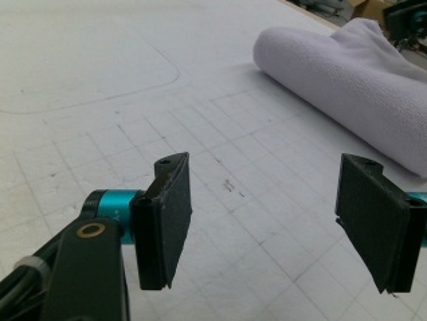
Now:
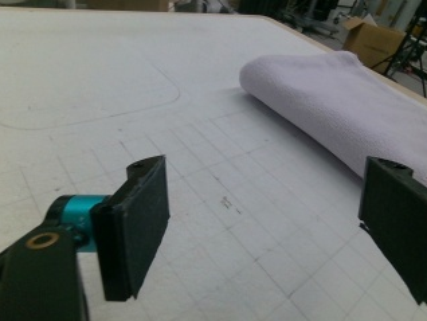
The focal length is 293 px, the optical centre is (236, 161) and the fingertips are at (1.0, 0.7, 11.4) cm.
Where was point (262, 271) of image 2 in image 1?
[267, 256]
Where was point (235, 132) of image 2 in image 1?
[237, 112]
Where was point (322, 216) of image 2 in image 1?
[329, 198]
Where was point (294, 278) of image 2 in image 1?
[300, 262]
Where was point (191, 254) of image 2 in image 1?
[192, 239]
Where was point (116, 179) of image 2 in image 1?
[114, 163]
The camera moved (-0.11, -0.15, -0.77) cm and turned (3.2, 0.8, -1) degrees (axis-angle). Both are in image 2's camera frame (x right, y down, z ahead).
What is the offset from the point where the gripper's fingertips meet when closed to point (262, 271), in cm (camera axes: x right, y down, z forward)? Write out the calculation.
Same point in image 1: (267, 256)
Lens distortion: small
Without the rotation = (267, 256) rotated by (-3.2, -0.8, 1) degrees = (262, 275)
Disparity in y = 275 - 271 = 4 px, too small to triangulate
Depth by eye ~ 15.3 cm
Right of the camera = (x - centre x) * depth / focal length = (262 - 236) * 15.3 / 293 = 1.4 cm
Down from the camera = (y - centre y) * depth / focal length = (271 - 161) * 15.3 / 293 = 5.7 cm
From the fingertips = (right, down, depth) - fingertips = (1.4, 5.7, 15.3) - (1.0, 0.7, 11.4) = (0.4, 5.0, 3.9) cm
Would closing now pinch that exact spot? no
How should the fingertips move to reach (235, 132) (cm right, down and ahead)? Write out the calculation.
Same point in image 1: (237, 112)
Lens distortion: small
Without the rotation = (237, 112) rotated by (-3.2, -0.8, 1) degrees = (234, 129)
Disparity in y = 129 - 132 = -3 px, too small to triangulate
Depth by eye ~ 24.6 cm
Right of the camera = (x - centre x) * depth / focal length = (235 - 236) * 24.6 / 293 = -0.1 cm
Down from the camera = (y - centre y) * depth / focal length = (132 - 161) * 24.6 / 293 = -2.4 cm
From the fingertips = (right, down, depth) - fingertips = (-0.1, -2.4, 24.6) - (1.0, 0.7, 11.4) = (-1.1, -3.1, 13.2) cm
Would closing now pinch that exact spot? no
